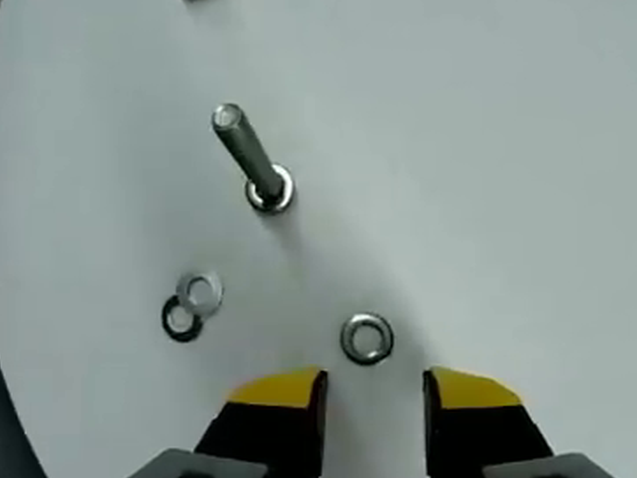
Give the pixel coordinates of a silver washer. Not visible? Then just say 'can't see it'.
(366, 338)
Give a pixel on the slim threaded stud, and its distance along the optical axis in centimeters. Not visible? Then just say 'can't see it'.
(245, 153), 10.6 cm
